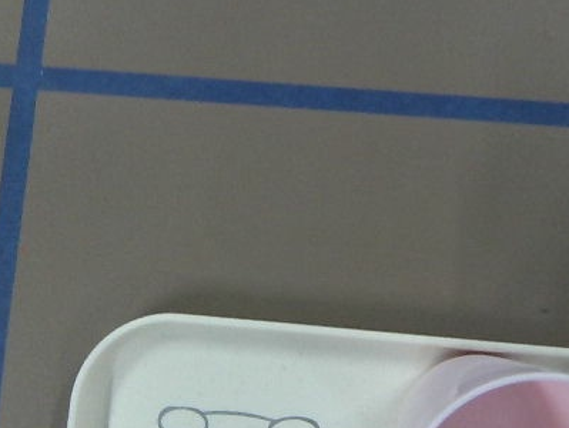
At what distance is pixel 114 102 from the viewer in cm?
26.3

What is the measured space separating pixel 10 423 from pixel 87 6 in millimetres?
162

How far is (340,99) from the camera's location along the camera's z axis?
257 mm

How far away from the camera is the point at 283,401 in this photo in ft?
0.825

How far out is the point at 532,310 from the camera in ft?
0.816

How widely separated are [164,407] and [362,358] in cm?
7.6

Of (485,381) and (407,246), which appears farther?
(407,246)

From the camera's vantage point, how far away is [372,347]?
250 millimetres

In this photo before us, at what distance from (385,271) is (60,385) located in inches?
5.11

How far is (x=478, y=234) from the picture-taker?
251 mm

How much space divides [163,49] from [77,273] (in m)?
0.093

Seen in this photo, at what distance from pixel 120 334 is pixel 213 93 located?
97mm

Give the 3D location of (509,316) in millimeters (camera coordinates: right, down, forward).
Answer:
(85, 39, 249)

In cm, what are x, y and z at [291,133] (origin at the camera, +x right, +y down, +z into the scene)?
(0.3, -3.2, 25.8)

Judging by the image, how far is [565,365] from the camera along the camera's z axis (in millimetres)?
243

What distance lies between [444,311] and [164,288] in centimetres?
10.7

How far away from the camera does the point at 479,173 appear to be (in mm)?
252

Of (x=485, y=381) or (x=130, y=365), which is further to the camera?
(x=130, y=365)

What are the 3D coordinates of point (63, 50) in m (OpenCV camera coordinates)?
(-0.087, -0.065, 0.265)

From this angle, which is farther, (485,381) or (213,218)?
(213,218)

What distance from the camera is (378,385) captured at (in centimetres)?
24.9
